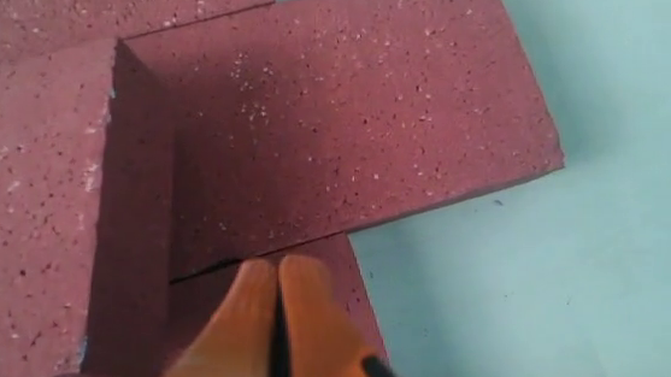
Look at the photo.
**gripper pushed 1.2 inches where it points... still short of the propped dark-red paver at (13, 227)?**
Yes.

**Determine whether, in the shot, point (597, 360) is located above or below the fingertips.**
Below.

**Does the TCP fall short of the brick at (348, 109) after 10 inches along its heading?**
No.

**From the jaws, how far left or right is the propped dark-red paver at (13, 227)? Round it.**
3 inches left.

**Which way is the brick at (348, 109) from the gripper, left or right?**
Right.

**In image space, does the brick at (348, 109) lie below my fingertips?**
No.

